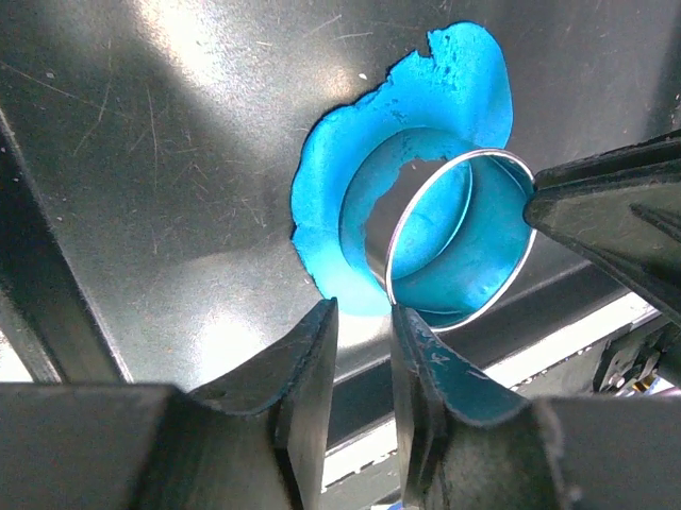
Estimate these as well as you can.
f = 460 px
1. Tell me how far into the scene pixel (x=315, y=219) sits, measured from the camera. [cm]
about 17 cm
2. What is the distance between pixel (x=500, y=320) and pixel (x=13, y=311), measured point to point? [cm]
about 22 cm
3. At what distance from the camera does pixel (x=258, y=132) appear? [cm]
about 15 cm
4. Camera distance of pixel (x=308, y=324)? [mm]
about 120 mm
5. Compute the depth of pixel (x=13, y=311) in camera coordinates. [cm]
about 11 cm
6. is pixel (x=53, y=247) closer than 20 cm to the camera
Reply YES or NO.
YES
